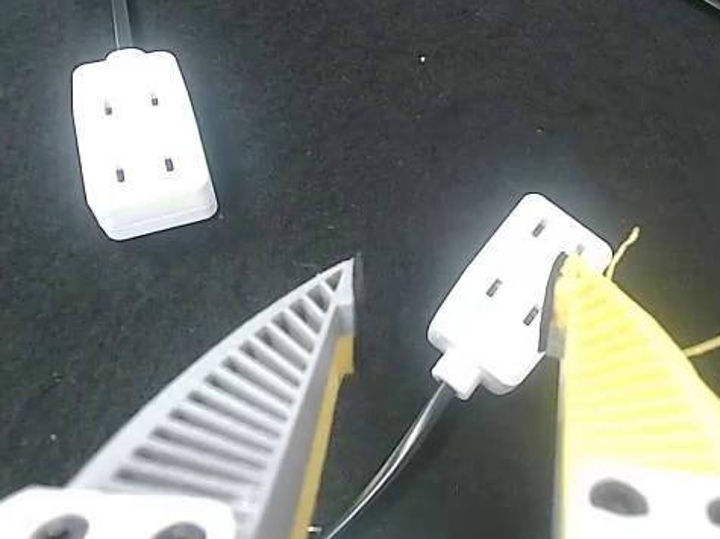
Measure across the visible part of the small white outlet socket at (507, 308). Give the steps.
Real span: about 5.5 cm
Endpoints: (451, 389), (571, 216)
Span in the image = sqrt((571 - 451)^2 + (389 - 216)^2) = 211 px
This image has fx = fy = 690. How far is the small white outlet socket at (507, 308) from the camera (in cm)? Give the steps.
Distance = focal length * real span / span in the image = 690 * 5.5 / 211 = 18.0 cm
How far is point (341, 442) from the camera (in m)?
0.177
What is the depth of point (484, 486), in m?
0.177
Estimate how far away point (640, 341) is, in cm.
10.9
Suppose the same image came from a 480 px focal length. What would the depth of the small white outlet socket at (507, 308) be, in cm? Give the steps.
Distance = focal length * real span / span in the image = 480 * 5.5 / 211 = 12.5 cm
